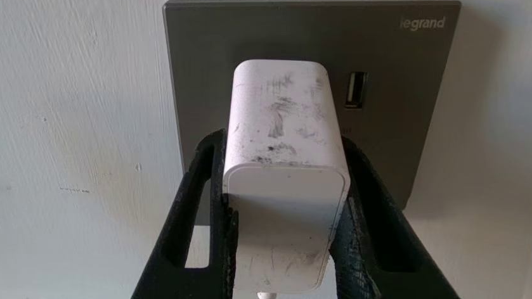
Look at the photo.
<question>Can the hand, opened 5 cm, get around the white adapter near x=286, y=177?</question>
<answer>Yes</answer>
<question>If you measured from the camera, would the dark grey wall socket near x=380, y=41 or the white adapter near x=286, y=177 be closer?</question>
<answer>The white adapter</answer>
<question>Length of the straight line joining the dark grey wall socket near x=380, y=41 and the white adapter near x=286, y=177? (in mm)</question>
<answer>61 mm</answer>
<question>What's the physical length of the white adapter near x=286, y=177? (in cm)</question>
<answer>7.0 cm</answer>
